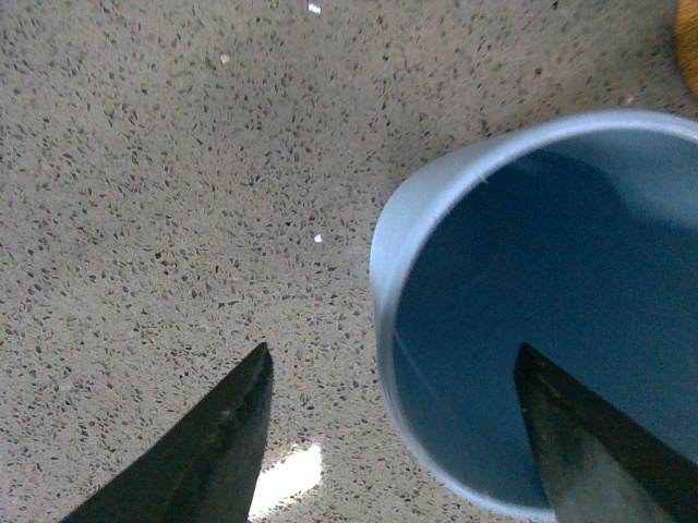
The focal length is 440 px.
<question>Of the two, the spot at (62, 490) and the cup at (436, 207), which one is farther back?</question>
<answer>spot at (62, 490)</answer>
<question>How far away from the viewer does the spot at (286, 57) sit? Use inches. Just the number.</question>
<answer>6.7</answer>
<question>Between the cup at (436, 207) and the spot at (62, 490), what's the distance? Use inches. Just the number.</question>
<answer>8.3</answer>
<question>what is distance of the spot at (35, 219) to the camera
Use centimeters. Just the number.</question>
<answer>17.2</answer>
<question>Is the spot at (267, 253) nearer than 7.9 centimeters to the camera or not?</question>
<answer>no</answer>
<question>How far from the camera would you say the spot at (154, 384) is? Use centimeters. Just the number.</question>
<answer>18.4</answer>
